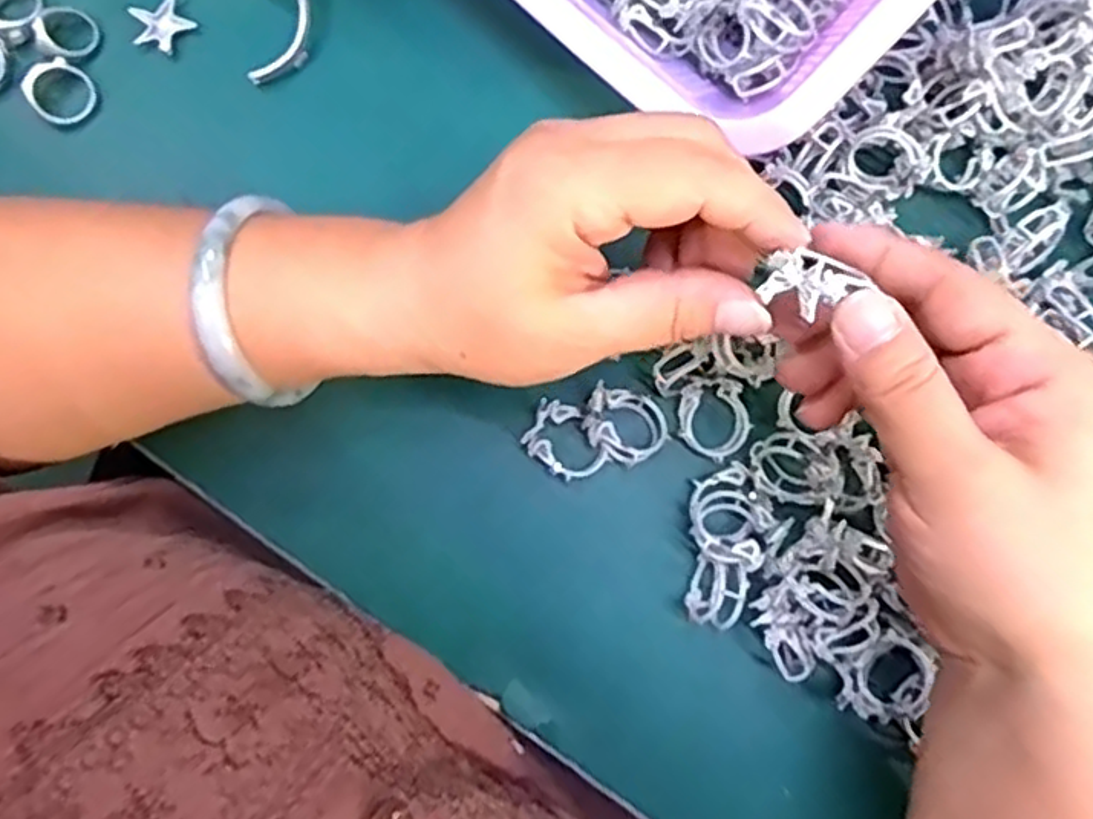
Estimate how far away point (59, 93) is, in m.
0.333
